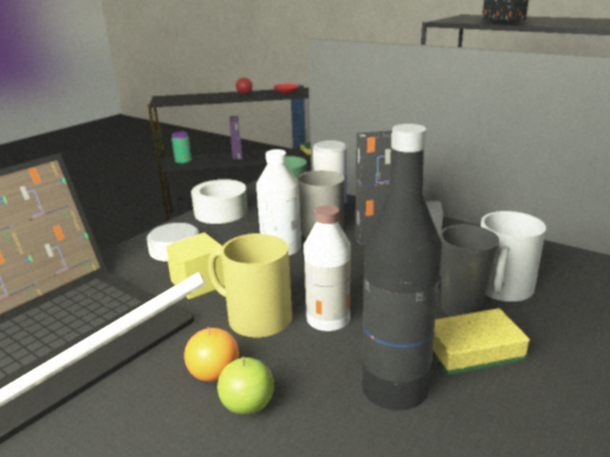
How far away does the sponge at [478, 341] sit from the point where this was shot? Answer: Approximately 634 mm
Find the depth of the cube at [194, 261]. Answer: Approximately 782 mm
What depth would a depth sensor at the camera report for the bottle at [279, 201]? Answer: Approximately 865 mm
The cup at [466, 267] is how far from the bottle at [279, 201]? Answer: Approximately 318 mm
